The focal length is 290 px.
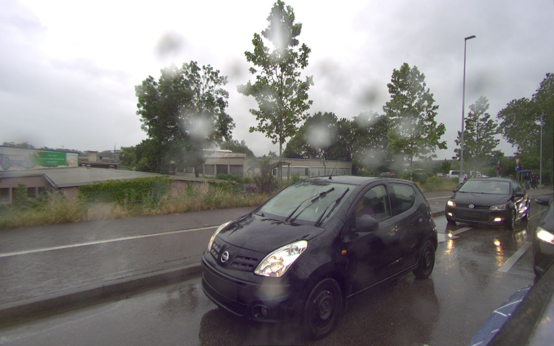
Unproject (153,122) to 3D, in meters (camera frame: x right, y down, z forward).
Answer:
(-14.53, -5.51, 34.63)

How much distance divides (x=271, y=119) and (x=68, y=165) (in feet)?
155

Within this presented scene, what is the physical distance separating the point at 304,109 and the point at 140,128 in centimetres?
2709

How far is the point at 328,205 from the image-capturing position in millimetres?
4609

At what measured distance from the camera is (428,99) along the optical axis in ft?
64.3

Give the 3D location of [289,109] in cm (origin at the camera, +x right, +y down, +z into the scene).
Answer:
(74, -261, 1282)

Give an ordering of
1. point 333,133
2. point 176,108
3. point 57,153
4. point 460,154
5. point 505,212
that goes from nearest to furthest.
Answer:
1. point 505,212
2. point 460,154
3. point 176,108
4. point 57,153
5. point 333,133

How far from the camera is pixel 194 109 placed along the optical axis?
115ft

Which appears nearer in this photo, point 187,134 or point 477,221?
point 477,221

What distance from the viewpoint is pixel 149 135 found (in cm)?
3308

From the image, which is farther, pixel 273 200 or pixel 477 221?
pixel 477 221

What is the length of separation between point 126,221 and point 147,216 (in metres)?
0.70

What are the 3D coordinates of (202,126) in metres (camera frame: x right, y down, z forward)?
(-8.68, -5.10, 35.05)

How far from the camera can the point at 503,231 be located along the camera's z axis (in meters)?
7.57

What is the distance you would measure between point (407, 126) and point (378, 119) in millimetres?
46880

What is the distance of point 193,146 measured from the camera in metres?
32.7

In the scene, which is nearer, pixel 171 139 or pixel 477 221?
pixel 477 221

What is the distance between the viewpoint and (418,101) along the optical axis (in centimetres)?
1961

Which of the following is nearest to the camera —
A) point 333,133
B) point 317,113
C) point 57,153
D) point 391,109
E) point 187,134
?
point 391,109

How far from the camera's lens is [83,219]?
687 centimetres

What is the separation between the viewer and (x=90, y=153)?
192 ft

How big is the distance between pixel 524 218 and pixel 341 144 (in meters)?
65.2

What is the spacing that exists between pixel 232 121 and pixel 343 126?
39144 mm
